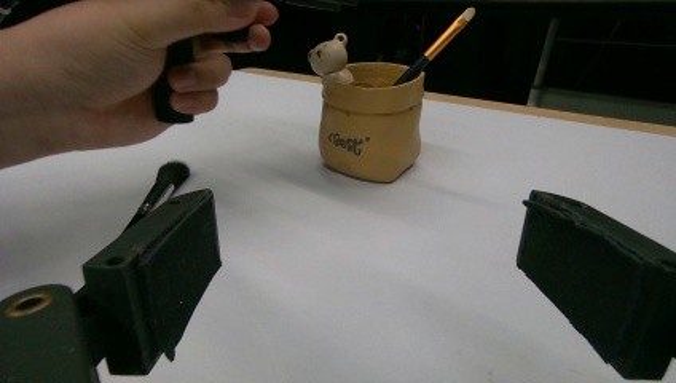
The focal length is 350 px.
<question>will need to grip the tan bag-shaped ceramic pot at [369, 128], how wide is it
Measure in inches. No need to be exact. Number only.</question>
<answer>3</answer>
